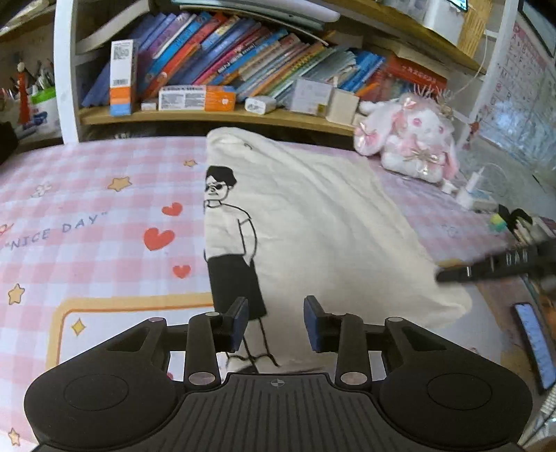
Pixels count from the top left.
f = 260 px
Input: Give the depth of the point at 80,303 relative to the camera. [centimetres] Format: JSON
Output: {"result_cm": 17.2}
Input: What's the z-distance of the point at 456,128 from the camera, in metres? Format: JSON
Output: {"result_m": 0.546}
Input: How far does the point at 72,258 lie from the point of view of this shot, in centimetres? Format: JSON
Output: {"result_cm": 20.0}
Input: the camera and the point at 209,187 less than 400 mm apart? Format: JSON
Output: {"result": true}
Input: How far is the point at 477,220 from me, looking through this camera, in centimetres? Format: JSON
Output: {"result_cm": 44.2}
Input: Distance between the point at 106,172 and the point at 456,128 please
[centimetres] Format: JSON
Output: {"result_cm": 80.6}
